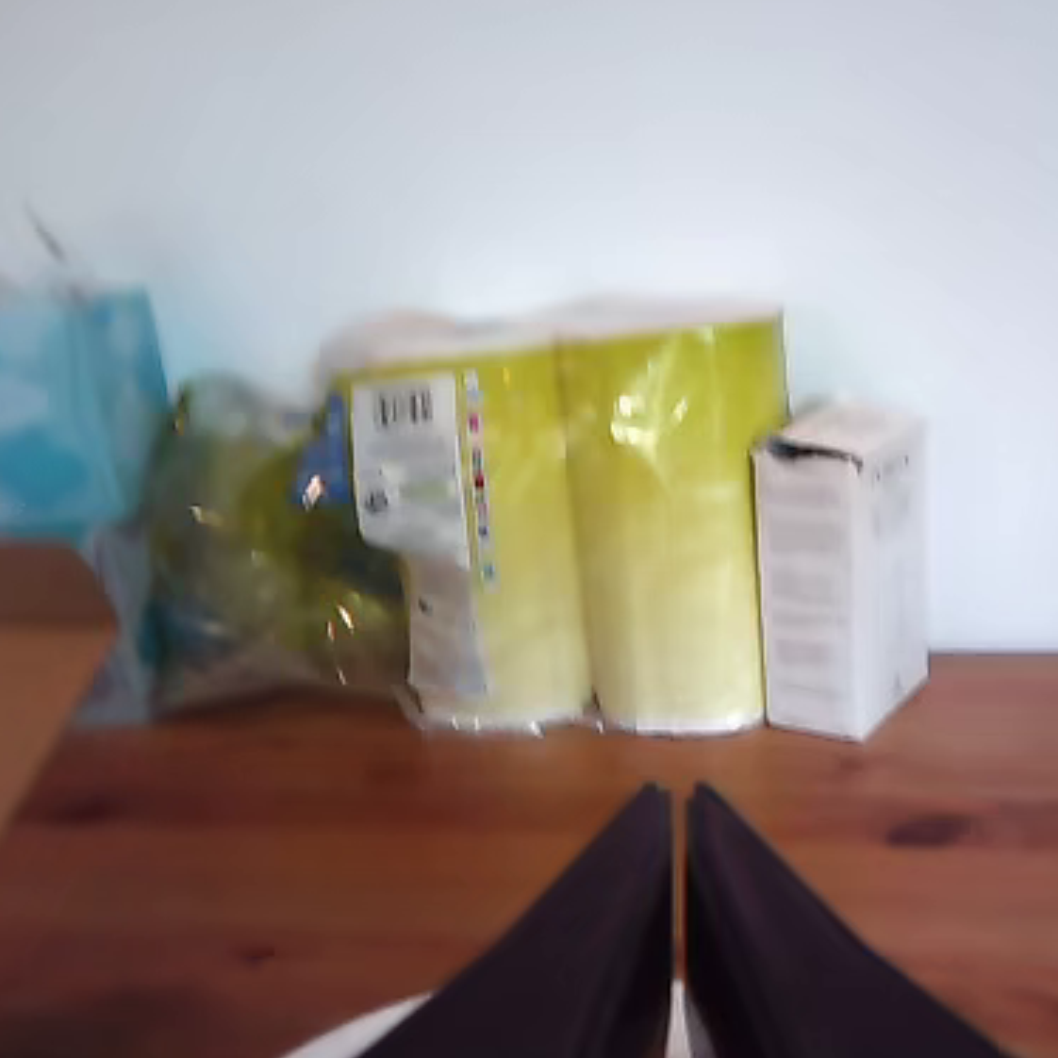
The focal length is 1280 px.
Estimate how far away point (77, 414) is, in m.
0.705
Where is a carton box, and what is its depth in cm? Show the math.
Pixel: (841, 479)
Edge pixels: (835, 406), (853, 737)
Apparent size = sqrt((853 - 835)^2 + (737 - 406)^2) = 331 px
Real size: about 17.2 cm
Distance = focal length * real size / apparent size = 1280 * 17.2 / 331 = 66.5 cm
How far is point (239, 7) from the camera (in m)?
0.707
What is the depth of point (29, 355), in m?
0.693
